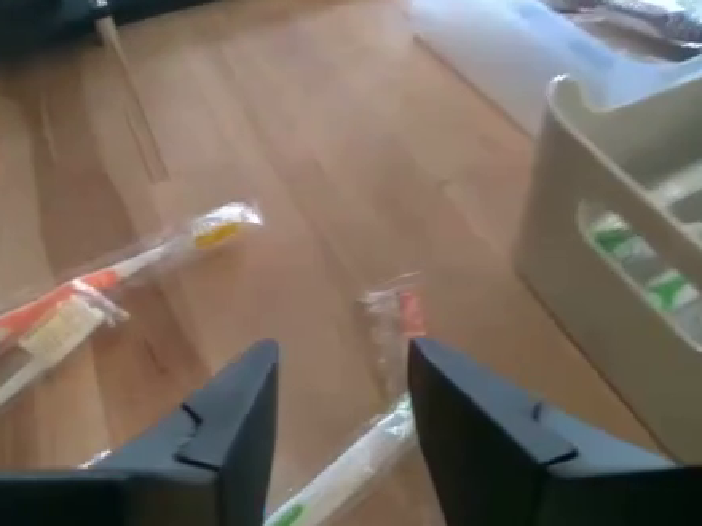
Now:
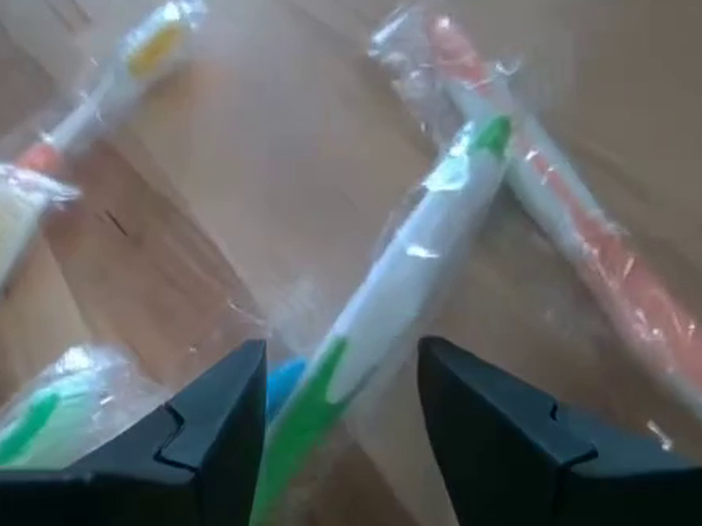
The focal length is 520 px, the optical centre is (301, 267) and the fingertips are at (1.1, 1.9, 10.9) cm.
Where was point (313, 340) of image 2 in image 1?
[277, 496]
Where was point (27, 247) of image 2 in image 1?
[77, 348]
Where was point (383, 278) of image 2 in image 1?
[334, 475]
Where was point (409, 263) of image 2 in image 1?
[353, 470]
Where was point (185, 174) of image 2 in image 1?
[211, 330]
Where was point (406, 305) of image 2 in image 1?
[345, 496]
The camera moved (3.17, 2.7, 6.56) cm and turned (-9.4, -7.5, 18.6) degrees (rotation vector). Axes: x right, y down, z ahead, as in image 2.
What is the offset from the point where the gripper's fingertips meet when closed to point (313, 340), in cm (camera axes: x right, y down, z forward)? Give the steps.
Same point in image 1: (277, 496)
Lens distortion: small
Without the rotation = (277, 496) rotated by (9.4, 7.5, -18.6) degrees = (401, 389)
Shift in x = 401 − 313 = 88 px
Pixels from centre = 401 − 301 = 100 px
Depth = (focal length × move right − pixels from centre × move ahead) / shift = (520 × 3.17 − 100 × 6.56) / 88 = (1648.4 − 656) / 88 = 992.4 / 88 = 11.3 cm
Right of the camera = (x − centre x) × depth / focal length = (313 − 301) × 11.3 / 520 = 0.3 cm
Down from the camera = (y − centre y) × depth / focal length = (340 − 267) × 11.3 / 520 = 1.6 cm
Offset = (right, down, depth) − fingertips = (0.3, 1.6, 11.3) − (1.1, 1.9, 10.9) = (-0.8, -0.3, 0.4) cm
Would closing now pinch that exact spot? yes
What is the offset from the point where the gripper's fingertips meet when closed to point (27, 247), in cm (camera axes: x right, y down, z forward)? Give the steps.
Same point in image 1: (77, 348)
Lens distortion: small
Without the rotation = (77, 348) rotated by (9.4, 7.5, -18.6) degrees = (178, 314)
Shift in x = 178 − 27 = 151 px
Pixels from centre = 178 − 301 = -123 px
Depth = (focal length × move right − pixels from centre × move ahead) / shift = (520 × 3.17 − (-123) × 6.56) / 151 = (1648.4 − (-806.88)) / 151 = 2455.28 / 151 = 16.3 cm
Right of the camera = (x − centre x) × depth / focal length = (27 − 301) × 16.3 / 520 = -8.6 cm
Down from the camera = (y − centre y) × depth / focal length = (247 − 267) × 16.3 / 520 = -0.6 cm
Offset = (right, down, depth) − fingertips = (-8.6, -0.6, 16.3) − (1.1, 1.9, 10.9) = (-9.7, -2.5, 5.4) cm
Would closing now pinch that exact spot? no
